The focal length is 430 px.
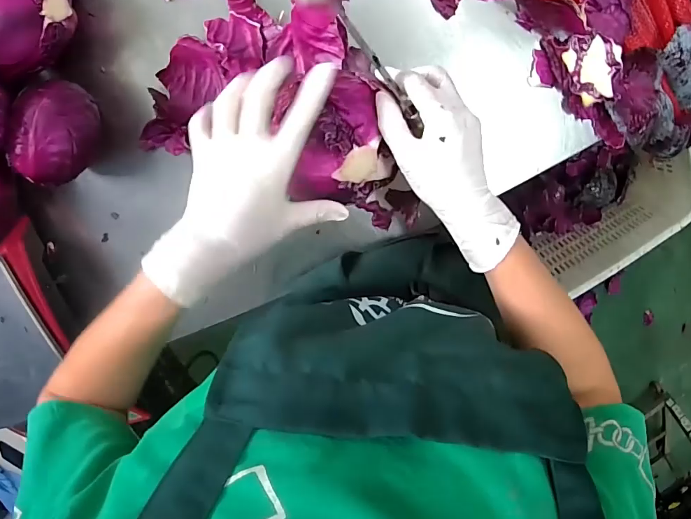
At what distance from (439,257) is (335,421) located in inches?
10.33

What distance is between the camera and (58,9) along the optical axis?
0.296 m

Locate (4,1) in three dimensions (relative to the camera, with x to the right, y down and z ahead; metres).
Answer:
(-0.309, -0.240, 0.251)

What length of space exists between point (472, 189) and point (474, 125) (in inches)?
1.89

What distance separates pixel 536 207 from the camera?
2.899ft

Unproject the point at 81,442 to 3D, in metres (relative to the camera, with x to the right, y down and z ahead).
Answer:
(-0.164, 0.126, 0.225)

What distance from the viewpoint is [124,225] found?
0.452 metres

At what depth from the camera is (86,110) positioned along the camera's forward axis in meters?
0.354

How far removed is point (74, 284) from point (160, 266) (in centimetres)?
30.3

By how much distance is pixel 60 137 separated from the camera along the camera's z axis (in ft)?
1.082

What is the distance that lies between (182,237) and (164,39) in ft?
0.811

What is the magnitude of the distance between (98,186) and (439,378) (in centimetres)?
42.6

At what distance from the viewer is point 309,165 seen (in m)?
0.328

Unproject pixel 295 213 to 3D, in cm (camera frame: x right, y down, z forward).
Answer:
(-3.7, -3.4, 31.6)

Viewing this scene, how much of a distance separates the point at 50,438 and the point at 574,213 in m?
0.960

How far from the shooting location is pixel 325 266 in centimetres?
45.0

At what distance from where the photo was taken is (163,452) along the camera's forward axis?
0.193 metres

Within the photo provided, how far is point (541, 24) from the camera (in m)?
0.372
